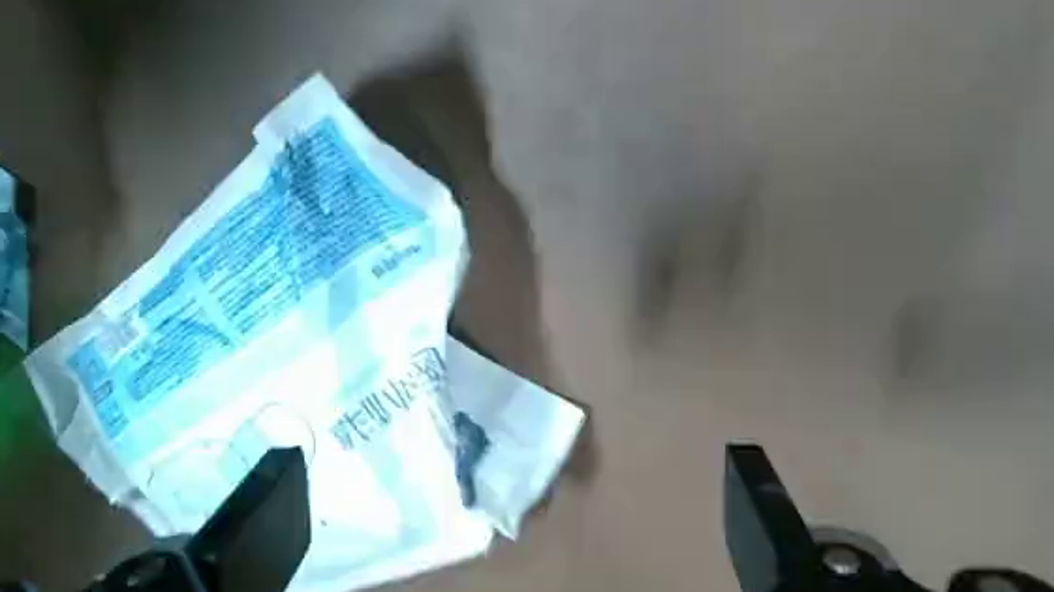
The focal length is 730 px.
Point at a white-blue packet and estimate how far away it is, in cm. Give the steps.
Position in the image: (280, 348)
Edge pixels: (170, 237), (485, 550)
Size in the image = sqrt((485 - 170)**2 + (550 - 237)**2) = 444 px
Physical size ~ 14.2 cm
Depth = focal length * physical size / size in the image = 730 * 14.2 / 444 = 23.3 cm
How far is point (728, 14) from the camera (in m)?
0.159
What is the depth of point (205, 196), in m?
0.244
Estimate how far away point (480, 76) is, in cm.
18.8
